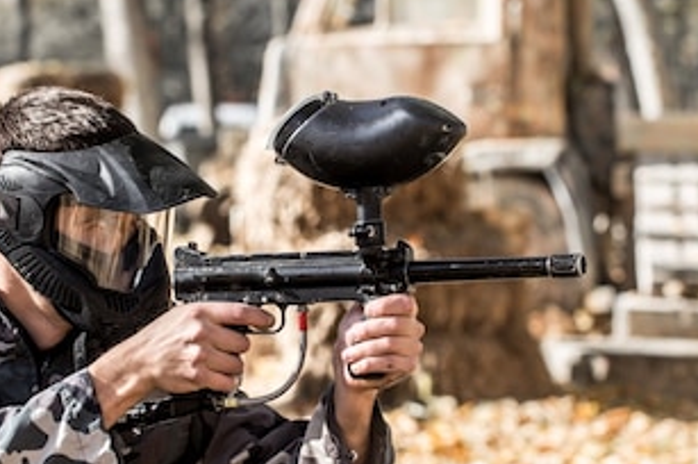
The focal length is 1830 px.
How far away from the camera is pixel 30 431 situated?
2.77 meters

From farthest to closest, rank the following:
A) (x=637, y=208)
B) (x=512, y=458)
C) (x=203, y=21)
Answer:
(x=203, y=21) > (x=637, y=208) > (x=512, y=458)

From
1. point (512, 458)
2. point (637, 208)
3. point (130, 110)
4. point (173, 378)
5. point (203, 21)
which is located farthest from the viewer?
point (203, 21)

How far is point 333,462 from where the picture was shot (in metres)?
3.10

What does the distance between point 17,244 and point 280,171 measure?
18.8ft

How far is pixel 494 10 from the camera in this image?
520 inches

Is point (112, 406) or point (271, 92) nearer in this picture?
point (112, 406)

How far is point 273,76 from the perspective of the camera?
1321 centimetres

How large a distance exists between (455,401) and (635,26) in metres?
12.7

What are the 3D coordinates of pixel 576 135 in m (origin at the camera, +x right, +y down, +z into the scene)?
(1.70, -0.72, 13.61)

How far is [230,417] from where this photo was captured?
3302 mm

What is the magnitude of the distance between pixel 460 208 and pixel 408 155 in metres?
6.36

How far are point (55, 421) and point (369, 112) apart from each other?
700mm

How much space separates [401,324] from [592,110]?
35.7 ft

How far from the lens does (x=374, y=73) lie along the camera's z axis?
43.0 ft

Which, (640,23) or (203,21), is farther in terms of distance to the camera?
(203,21)

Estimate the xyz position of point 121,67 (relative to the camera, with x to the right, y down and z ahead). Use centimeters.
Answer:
(-231, -168, 1868)

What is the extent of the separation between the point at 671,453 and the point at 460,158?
1940 mm

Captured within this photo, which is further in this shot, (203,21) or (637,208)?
(203,21)

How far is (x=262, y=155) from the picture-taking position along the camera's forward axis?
9.02m

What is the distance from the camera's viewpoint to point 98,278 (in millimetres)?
2992

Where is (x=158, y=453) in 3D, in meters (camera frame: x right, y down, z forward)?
(-0.33, 0.38, 3.12)

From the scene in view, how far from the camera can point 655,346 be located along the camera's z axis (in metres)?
9.65
